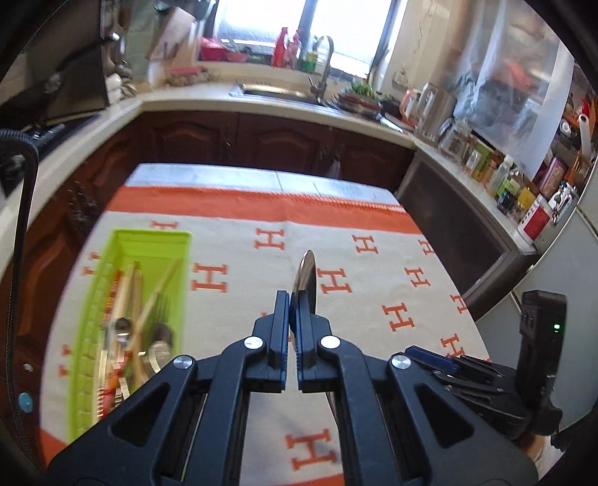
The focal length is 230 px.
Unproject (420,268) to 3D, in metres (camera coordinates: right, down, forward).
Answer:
(0.246, 0.067, 0.392)

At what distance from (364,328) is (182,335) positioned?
0.742 ft

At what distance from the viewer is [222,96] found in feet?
2.218

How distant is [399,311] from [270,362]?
0.977ft

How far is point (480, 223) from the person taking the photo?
0.554 metres

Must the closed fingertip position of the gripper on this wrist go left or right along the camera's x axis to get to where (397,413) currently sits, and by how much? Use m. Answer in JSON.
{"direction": "right", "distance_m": 0.033}

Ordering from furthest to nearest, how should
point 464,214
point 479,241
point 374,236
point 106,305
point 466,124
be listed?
point 466,124 > point 464,214 > point 479,241 > point 374,236 > point 106,305

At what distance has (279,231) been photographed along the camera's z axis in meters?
0.378

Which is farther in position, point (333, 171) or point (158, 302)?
point (333, 171)

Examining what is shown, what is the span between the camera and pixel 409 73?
104.2 cm

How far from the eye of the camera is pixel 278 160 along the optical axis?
82.3 centimetres

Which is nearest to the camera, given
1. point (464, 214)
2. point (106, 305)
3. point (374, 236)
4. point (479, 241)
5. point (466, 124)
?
point (106, 305)

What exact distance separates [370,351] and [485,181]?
99.0 cm

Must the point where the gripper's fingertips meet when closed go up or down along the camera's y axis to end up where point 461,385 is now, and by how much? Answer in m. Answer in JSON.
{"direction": "down", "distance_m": 0.072}

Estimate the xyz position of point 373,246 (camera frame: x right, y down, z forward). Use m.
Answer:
(0.149, 0.022, 0.409)

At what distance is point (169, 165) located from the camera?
0.467 metres

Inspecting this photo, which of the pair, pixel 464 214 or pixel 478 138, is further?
pixel 478 138

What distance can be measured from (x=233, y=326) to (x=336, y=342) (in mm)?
196

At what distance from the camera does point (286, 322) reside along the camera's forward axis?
9.4 cm

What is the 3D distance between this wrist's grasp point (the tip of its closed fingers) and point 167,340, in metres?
0.162

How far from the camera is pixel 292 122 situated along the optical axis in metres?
0.733

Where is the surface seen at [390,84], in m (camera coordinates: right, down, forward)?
(0.614, -0.943, 1.130)

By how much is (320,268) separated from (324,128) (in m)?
0.613

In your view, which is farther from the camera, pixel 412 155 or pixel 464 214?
pixel 412 155

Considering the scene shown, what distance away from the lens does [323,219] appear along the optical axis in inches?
16.99

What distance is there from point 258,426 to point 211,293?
0.551 ft

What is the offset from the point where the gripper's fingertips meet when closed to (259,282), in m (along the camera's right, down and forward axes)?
(-0.043, 0.029, 0.166)
